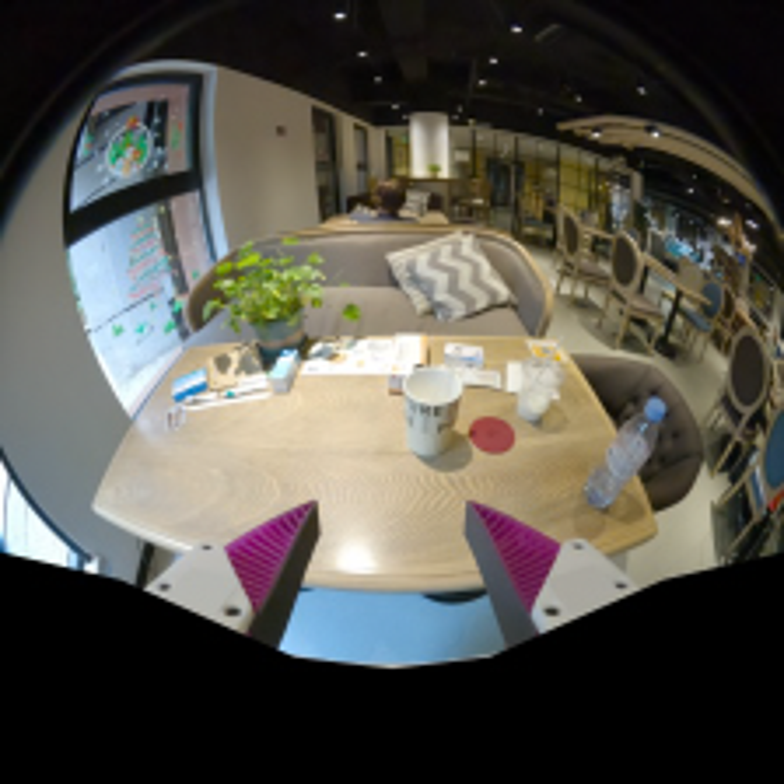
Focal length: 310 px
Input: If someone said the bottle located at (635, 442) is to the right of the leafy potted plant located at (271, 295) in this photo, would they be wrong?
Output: no
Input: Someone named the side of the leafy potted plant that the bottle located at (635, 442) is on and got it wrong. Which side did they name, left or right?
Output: left
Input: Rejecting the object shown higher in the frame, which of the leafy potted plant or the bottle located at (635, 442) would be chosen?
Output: the bottle
